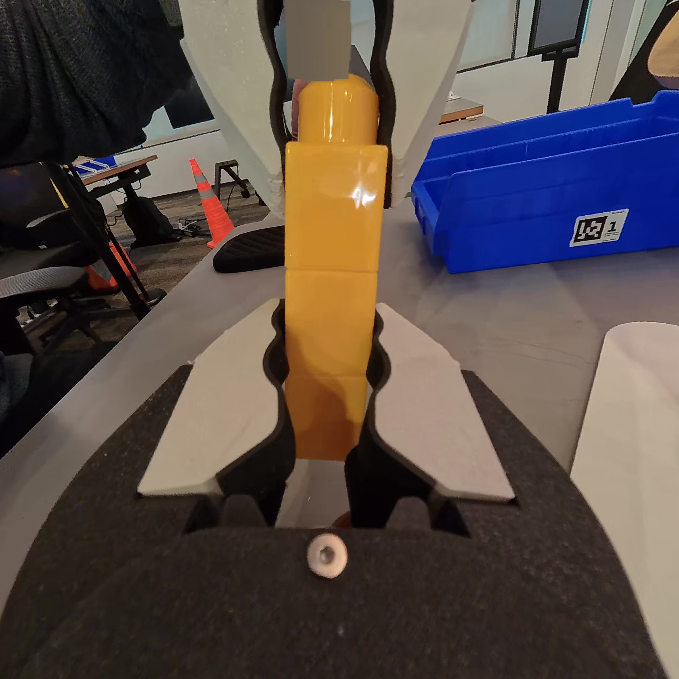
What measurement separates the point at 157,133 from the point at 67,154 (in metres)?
5.795

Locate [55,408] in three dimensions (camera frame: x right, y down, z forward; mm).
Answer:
(-259, 62, 286)

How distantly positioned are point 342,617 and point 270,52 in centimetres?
12.5

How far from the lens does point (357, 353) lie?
0.384 ft

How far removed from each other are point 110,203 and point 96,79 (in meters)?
4.864

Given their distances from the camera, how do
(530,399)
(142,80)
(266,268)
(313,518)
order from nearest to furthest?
(313,518) < (530,399) < (142,80) < (266,268)

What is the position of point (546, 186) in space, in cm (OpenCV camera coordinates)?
(17.5, -13.0, 28.1)

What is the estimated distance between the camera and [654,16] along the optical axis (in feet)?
11.052

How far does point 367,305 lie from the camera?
11.2 cm

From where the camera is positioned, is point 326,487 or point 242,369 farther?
point 326,487

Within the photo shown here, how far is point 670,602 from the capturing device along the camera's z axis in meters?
0.129

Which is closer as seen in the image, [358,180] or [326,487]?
[358,180]

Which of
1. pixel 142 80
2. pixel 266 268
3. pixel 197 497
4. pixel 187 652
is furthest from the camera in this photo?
pixel 266 268

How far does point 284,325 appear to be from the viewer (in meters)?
0.122

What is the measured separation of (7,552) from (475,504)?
0.272 m

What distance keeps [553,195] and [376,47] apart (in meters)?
0.262

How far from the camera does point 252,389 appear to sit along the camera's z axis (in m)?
0.083

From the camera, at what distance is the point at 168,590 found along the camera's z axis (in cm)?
4.5

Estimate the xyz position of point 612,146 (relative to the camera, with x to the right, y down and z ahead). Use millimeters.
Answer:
(210, -149, 258)

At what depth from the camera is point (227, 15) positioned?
82mm

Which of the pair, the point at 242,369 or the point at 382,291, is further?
the point at 382,291

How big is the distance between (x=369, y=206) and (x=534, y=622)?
9.9cm

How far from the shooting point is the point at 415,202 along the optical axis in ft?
1.401
